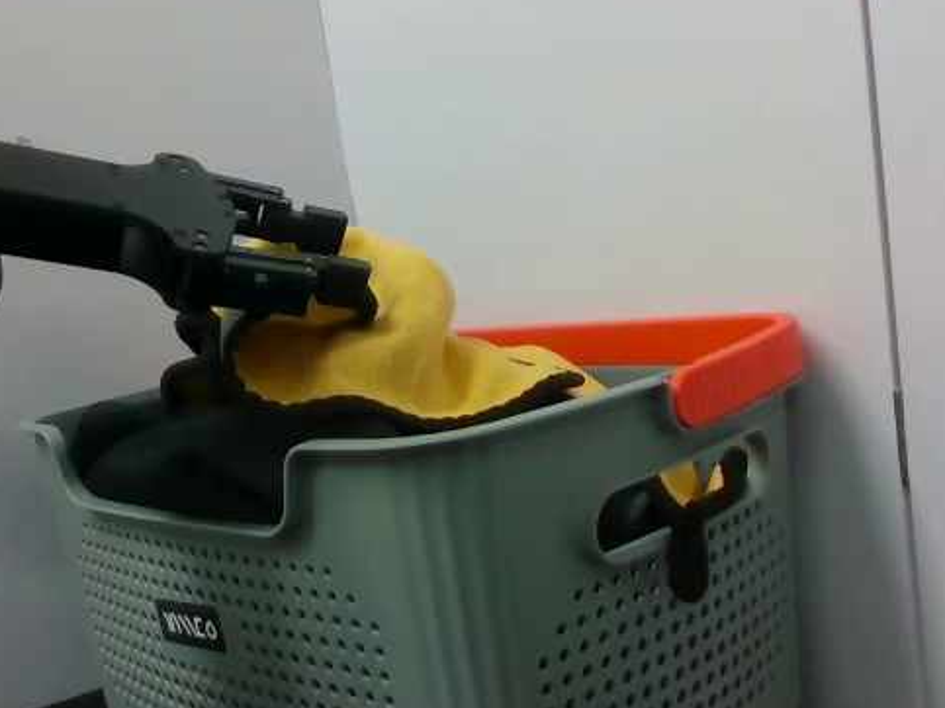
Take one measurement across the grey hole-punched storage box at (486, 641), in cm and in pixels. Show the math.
Physical span ≈ 35.0 cm
Opposite edges: (101, 668), (794, 620)
Span in the image = √((794 − 101)² + (668 − 620)²) = 695 px
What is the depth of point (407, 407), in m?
0.474
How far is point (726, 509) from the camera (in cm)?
49.6
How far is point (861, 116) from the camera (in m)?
0.510
